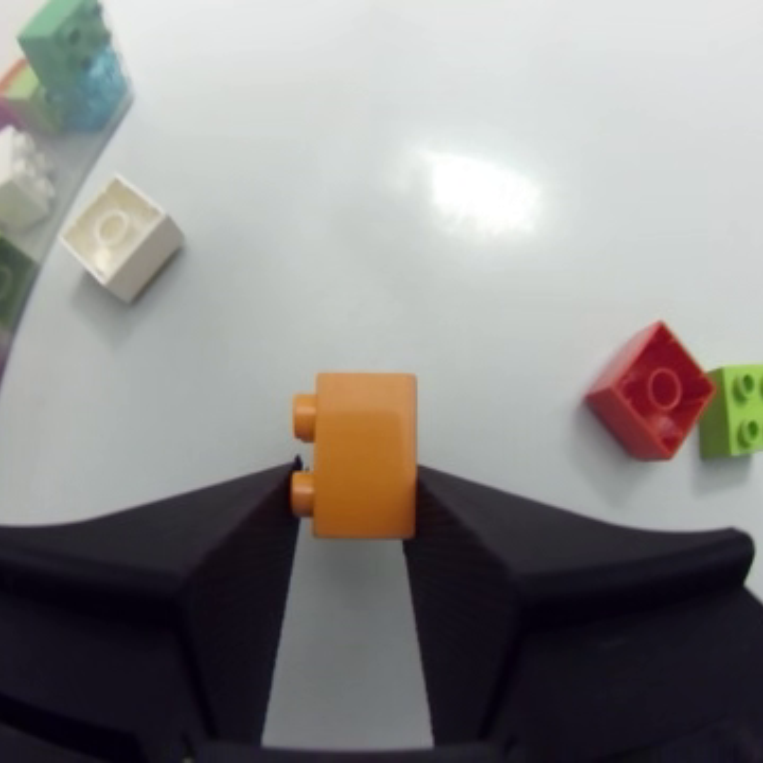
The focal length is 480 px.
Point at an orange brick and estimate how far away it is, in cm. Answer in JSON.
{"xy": [359, 435], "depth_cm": 9.5}
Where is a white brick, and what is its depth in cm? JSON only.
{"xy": [121, 234], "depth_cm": 14.6}
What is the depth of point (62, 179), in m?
0.160
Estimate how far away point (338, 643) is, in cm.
13.0
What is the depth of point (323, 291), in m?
0.159
